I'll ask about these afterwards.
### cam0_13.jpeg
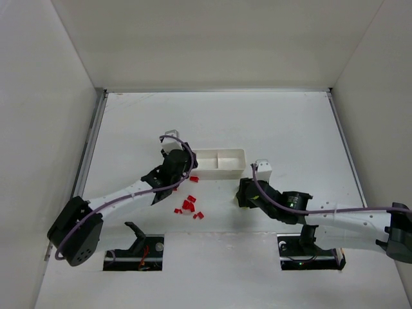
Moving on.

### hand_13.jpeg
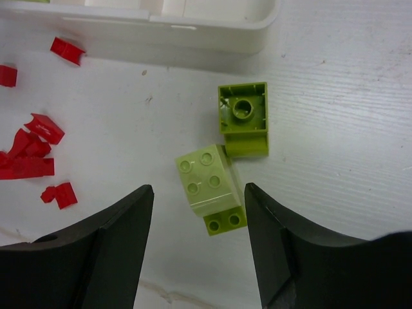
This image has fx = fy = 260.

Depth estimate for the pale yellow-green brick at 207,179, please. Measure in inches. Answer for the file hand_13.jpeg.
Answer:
Close to 6.8 in.
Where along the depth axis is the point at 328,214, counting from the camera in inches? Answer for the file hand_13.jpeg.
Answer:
Roughly 8.2 in.
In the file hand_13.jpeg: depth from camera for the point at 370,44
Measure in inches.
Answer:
Somewhere near 7.9 in.
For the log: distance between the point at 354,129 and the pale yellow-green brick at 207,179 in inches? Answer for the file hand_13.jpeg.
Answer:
They're about 5.0 in apart.
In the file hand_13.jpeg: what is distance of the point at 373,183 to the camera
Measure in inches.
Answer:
About 7.9 in from the camera.
